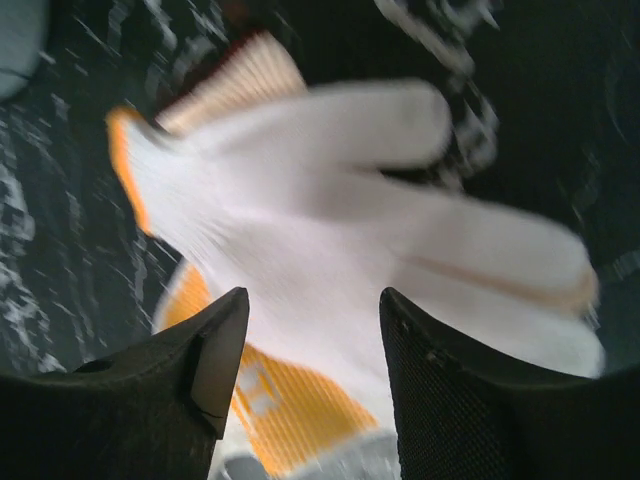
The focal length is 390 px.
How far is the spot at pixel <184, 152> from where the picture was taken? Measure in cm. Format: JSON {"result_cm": 18.2}
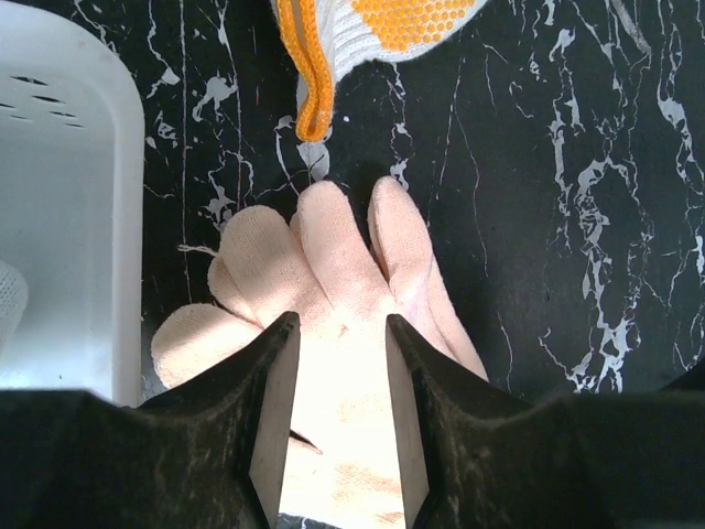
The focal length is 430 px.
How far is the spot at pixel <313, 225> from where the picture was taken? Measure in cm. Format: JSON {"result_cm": 18.3}
